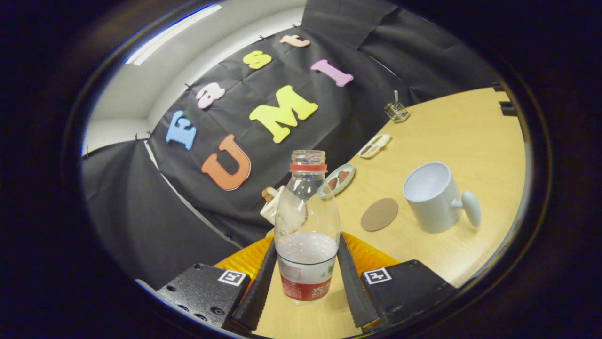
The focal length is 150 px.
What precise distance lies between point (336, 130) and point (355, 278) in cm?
89.4

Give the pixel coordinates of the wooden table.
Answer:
(470, 136)

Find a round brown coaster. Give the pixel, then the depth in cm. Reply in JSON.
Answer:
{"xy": [379, 214], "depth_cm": 31.6}

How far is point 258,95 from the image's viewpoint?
0.823 m

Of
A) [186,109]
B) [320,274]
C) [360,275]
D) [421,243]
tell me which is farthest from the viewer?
[186,109]

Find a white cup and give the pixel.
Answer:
(430, 197)

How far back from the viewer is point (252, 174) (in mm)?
843

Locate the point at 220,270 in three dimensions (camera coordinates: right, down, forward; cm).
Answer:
(-5.2, 7.0, 6.1)

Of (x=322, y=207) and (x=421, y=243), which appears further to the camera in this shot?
(x=421, y=243)

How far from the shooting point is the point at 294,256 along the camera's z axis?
0.098 m

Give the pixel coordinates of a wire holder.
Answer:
(396, 111)

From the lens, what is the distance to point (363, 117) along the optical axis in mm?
884

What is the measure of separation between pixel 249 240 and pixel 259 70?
1.348m

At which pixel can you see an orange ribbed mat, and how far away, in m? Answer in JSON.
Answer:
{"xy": [371, 254], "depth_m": 0.090}

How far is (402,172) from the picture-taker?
382 mm

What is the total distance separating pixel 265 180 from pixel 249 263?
79.3cm

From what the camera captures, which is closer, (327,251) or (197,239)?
(327,251)

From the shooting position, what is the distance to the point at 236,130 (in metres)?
0.822

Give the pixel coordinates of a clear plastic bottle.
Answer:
(306, 212)

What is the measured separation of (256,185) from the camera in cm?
84.7

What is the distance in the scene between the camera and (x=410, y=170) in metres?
0.351

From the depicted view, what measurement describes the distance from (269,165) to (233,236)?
23.46 inches

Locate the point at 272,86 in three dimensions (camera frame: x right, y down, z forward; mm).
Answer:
(-215, -636, 828)
